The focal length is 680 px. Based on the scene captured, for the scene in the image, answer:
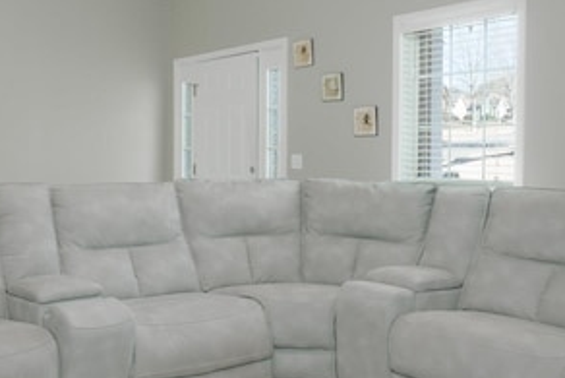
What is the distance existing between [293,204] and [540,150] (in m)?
1.39

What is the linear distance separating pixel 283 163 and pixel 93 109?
1.91 m

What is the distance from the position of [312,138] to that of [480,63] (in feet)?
4.54

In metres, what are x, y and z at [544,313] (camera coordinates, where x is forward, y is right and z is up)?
(3.11, 1.10, -0.52)

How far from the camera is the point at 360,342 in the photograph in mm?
3261

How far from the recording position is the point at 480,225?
3559mm

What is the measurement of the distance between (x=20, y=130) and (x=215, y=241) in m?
2.72

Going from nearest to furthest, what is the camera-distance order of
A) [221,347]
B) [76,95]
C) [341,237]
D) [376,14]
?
1. [221,347]
2. [341,237]
3. [376,14]
4. [76,95]

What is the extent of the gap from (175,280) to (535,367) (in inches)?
67.8

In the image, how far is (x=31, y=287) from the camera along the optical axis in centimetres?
282

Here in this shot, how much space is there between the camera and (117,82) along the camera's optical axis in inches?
245

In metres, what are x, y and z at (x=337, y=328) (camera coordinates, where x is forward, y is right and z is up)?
(3.38, 0.25, -0.67)

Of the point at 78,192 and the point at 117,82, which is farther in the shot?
the point at 117,82

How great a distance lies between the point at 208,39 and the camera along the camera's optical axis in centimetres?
612

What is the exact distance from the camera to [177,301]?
324 cm

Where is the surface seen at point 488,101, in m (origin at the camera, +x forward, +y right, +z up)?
(4.26, 1.22, 0.53)

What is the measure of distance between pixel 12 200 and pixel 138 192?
680 mm

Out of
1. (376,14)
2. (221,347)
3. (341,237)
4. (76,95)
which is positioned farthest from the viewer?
(76,95)

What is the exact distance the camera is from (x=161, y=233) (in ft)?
11.8

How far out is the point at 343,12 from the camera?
4.94 metres

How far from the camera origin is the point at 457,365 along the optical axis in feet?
9.31

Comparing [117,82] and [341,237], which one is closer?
[341,237]

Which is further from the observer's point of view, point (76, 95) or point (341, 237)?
point (76, 95)
